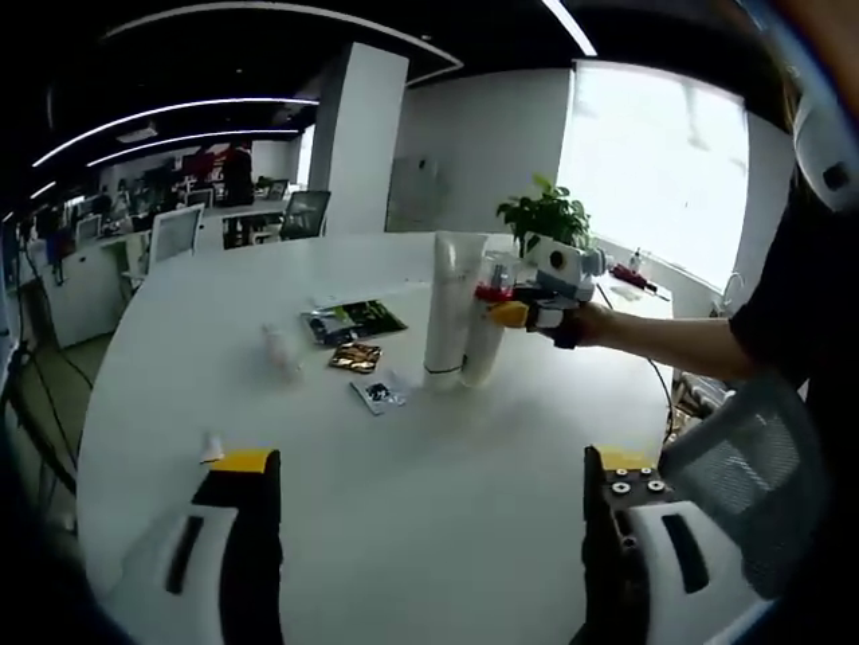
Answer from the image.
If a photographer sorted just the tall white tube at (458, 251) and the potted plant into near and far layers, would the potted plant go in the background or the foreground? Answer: the background
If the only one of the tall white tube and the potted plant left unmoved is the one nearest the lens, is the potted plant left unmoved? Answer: no
